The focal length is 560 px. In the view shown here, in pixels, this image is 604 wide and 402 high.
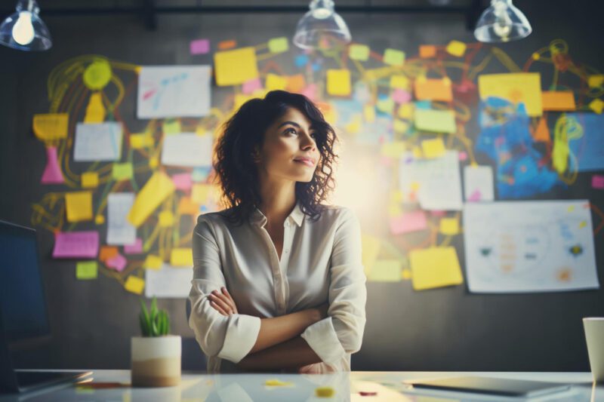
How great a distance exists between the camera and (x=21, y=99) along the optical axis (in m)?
2.98

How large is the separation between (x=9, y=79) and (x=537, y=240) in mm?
2880

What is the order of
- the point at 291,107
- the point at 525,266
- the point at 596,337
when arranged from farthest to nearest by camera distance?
the point at 525,266, the point at 291,107, the point at 596,337

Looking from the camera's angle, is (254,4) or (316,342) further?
(254,4)

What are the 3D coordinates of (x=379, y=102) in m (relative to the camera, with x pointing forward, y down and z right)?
(2.89, -0.51, 0.40)

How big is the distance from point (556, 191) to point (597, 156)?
0.94 ft

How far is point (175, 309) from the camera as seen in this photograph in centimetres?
279

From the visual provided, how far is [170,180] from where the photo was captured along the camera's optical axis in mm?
2875

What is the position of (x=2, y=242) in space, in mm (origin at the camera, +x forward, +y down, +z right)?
(1056, 79, -567)

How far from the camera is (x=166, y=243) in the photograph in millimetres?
2838

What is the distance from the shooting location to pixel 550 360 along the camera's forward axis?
2756mm

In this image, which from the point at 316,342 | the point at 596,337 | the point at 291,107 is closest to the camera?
the point at 596,337

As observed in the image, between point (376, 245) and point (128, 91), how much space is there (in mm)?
1527

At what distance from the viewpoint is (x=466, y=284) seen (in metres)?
2.79

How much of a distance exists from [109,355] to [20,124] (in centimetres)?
130

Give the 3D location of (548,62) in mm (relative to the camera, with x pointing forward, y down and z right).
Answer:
(2918, -723, 1290)

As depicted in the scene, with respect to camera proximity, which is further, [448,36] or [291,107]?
[448,36]

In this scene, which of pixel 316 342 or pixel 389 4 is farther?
pixel 389 4

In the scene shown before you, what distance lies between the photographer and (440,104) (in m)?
2.90

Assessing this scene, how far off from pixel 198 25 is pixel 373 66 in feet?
3.15

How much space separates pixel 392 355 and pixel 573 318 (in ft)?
3.02

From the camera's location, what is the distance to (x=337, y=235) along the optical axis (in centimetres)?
176

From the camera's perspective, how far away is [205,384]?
3.43ft
